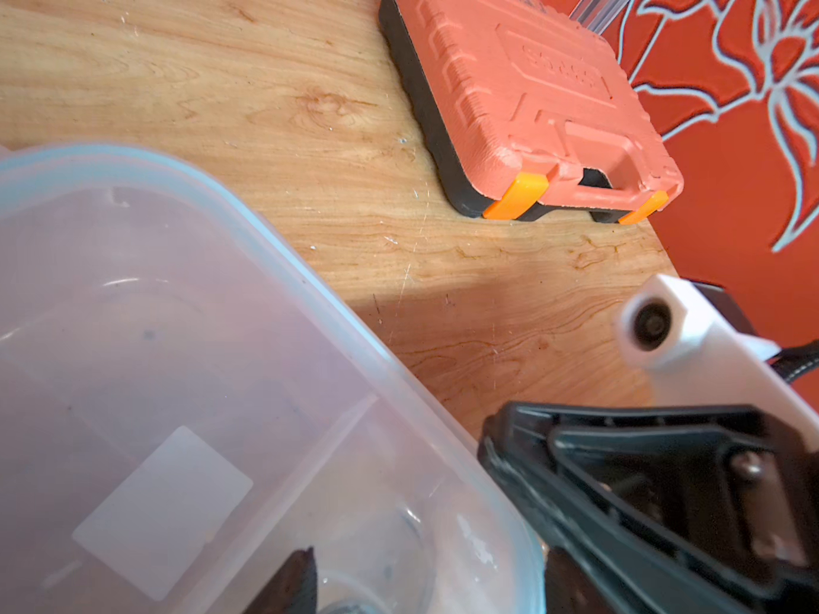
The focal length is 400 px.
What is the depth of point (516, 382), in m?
0.253
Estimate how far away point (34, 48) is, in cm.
17.6
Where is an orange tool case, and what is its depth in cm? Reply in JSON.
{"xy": [542, 139], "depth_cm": 26.9}
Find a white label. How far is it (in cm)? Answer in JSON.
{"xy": [147, 531], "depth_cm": 13.6}
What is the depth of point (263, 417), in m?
0.169
